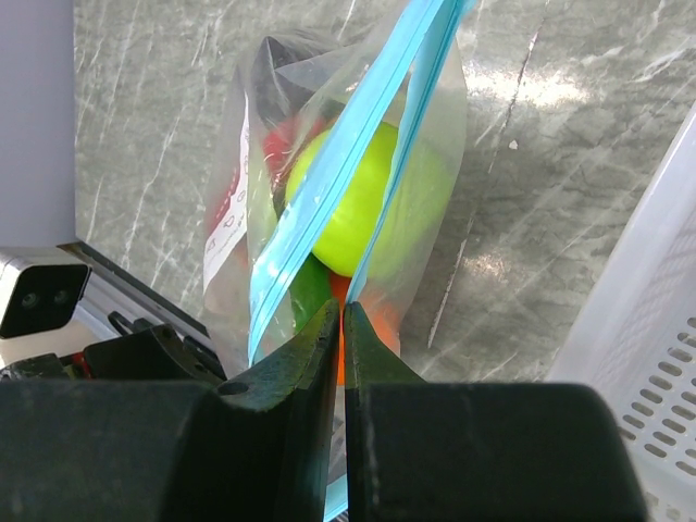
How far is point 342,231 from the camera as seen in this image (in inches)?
7.37

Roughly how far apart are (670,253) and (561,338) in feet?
0.403

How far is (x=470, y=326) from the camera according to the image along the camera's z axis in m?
0.290

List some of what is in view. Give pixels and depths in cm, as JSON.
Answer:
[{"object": "teal-blue zipper", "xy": [353, 141], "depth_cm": 10.8}, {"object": "round green apple", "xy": [359, 204], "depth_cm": 18.5}]

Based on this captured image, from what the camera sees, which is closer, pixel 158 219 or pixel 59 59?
pixel 158 219

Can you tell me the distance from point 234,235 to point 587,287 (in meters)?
0.200

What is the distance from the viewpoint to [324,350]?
0.334 feet

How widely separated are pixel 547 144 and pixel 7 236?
61.7cm

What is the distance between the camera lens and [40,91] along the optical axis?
1.640 ft

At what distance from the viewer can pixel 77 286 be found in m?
0.245

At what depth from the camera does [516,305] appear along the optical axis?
270mm

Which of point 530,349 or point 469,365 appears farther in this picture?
point 469,365

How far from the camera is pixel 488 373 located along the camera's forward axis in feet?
0.948

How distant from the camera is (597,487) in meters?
0.029

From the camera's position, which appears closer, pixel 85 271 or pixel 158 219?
pixel 85 271

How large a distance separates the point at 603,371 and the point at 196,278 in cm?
38.2

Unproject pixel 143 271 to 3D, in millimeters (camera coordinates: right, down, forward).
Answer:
(-250, 15, 497)

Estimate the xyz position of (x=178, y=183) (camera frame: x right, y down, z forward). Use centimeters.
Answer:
(-18.0, -7.6, 43.1)
